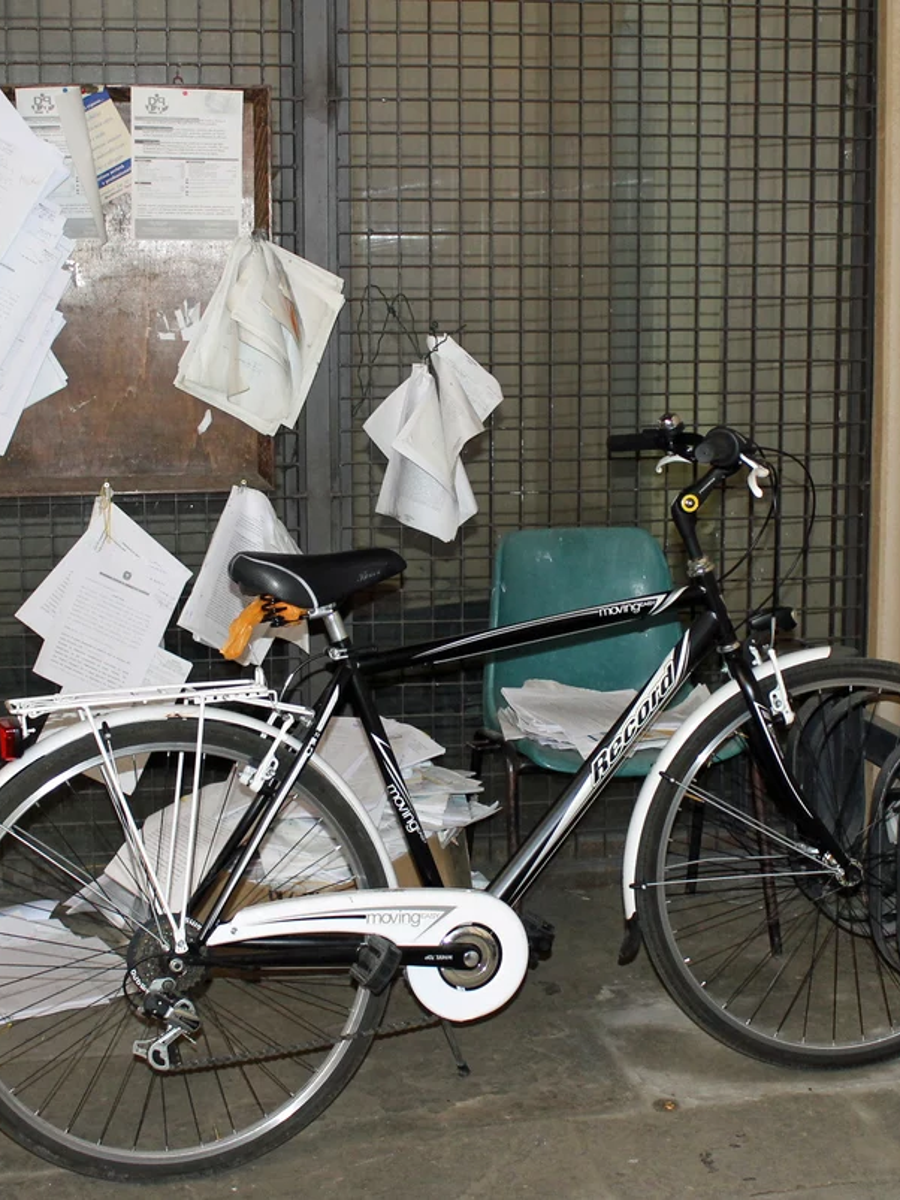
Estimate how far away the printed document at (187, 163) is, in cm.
316.8
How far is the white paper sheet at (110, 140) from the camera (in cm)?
313.9
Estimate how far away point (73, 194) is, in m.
3.12
